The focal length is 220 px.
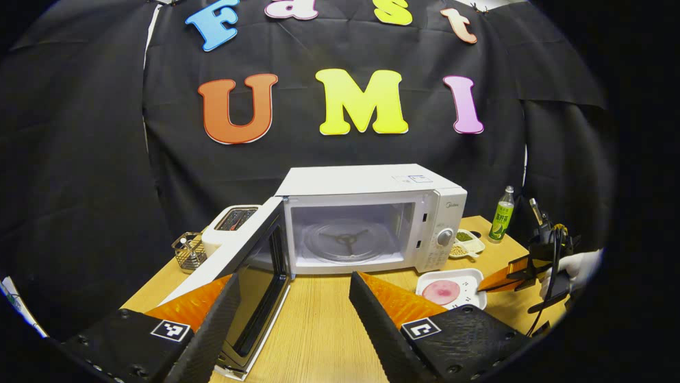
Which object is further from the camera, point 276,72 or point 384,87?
point 384,87

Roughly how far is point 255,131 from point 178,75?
430 mm

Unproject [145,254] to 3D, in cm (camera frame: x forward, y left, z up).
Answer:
(57.7, 75.0, -30.3)

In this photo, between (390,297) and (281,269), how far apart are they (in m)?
0.382

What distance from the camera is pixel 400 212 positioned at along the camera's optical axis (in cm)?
52.3

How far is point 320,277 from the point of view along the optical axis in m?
0.486

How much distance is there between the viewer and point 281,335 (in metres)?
0.308

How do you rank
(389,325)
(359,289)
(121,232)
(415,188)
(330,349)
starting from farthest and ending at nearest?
(121,232) > (415,188) > (330,349) > (359,289) > (389,325)

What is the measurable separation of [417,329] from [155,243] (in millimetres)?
961

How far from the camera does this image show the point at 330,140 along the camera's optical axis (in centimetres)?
76.8

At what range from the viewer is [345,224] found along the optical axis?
0.636 meters

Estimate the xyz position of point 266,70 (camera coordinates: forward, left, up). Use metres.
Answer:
(0.648, 0.249, 0.498)

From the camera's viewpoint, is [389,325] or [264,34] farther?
[264,34]

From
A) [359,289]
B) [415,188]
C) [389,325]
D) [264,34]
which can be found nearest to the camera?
[389,325]

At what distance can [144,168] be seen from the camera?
56.7cm

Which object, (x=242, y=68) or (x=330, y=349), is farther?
(x=242, y=68)

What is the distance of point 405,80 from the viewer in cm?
74.5

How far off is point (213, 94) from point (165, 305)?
80.4 cm

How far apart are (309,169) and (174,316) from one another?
1.835 feet

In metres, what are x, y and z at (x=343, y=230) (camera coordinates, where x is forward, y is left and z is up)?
(0.608, -0.012, -0.124)

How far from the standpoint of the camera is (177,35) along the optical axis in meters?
0.478

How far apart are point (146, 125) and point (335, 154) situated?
760 millimetres

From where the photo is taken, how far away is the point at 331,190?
41.5cm
